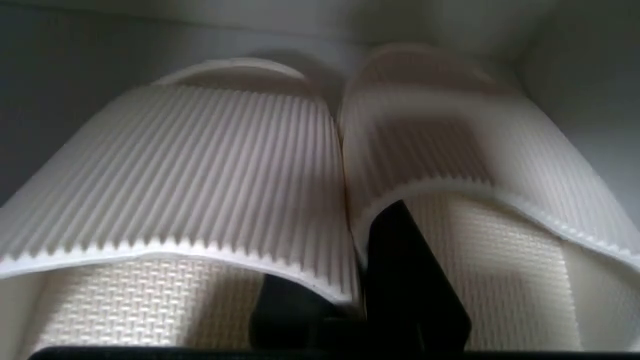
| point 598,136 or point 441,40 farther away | Point 441,40. |
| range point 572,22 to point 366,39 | 4.6 inches. |
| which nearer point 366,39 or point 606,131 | Point 606,131. |
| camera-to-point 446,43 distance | 8.7 inches. |
